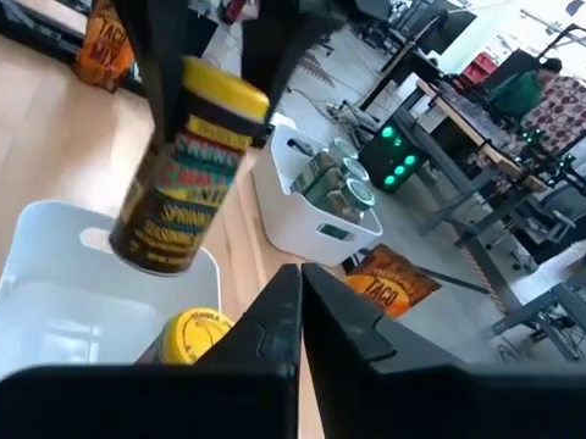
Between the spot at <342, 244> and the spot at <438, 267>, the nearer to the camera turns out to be the spot at <342, 244>.
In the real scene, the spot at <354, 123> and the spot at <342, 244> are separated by 3.98 metres, point to point.
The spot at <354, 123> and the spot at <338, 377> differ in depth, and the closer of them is the spot at <338, 377>.
